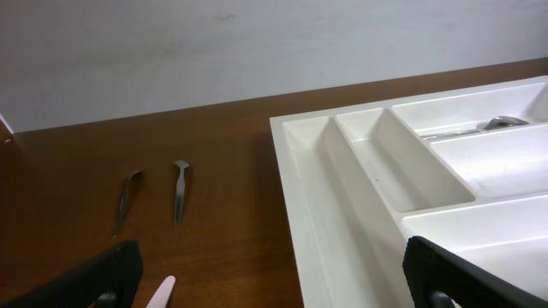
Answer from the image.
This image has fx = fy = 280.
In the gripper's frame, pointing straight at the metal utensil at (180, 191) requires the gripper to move down.
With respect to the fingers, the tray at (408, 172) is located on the right.
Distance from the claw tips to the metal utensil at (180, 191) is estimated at 309 millimetres.
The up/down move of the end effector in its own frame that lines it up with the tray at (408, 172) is 108 millimetres down.
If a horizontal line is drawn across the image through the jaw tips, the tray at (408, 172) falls above it.
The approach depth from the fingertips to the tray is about 244 millimetres.
